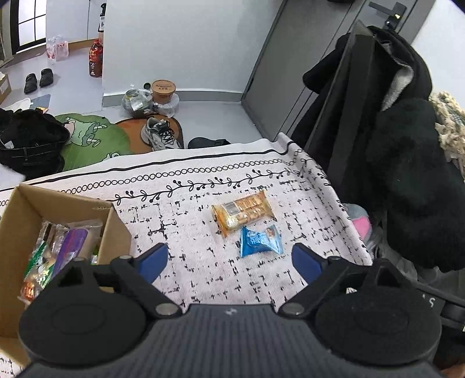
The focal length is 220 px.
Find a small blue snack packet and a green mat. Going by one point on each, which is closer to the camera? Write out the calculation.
Small blue snack packet: pixel (261, 240), depth ≈ 28.7 cm
Green mat: pixel (87, 140), depth ≈ 87.8 cm
Compare the depths: 28.7 < 87.8
Closer: small blue snack packet
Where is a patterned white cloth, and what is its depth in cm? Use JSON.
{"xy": [203, 262], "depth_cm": 28.4}
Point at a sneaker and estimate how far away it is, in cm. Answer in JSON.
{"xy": [160, 135], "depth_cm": 89.9}
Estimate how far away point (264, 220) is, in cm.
34.7
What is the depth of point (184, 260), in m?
0.279
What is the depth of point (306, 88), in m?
0.919
